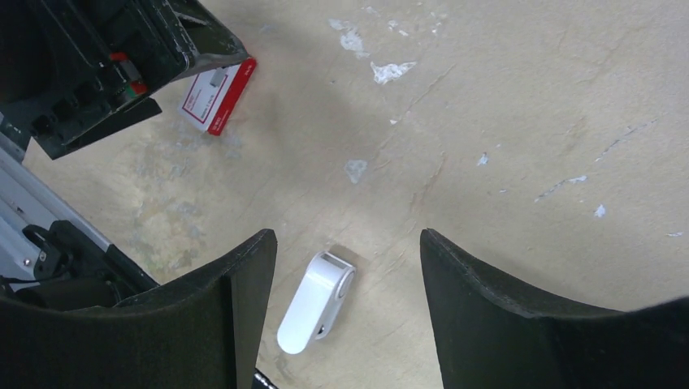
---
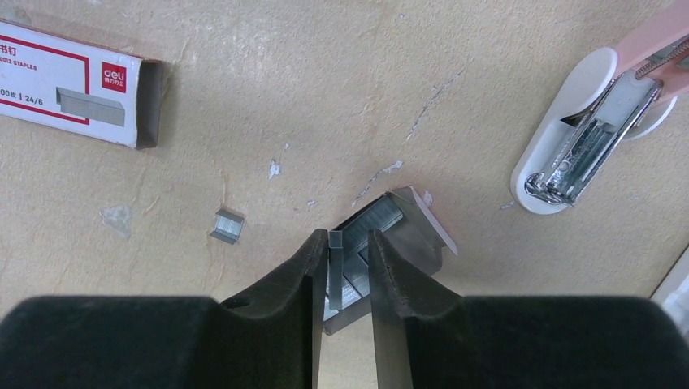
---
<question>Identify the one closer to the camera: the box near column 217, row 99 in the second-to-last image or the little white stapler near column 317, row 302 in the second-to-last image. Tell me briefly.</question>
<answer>The little white stapler, it seems.</answer>
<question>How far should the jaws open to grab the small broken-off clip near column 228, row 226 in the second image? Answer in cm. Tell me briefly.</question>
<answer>That'd be about 1.3 centimeters.</answer>
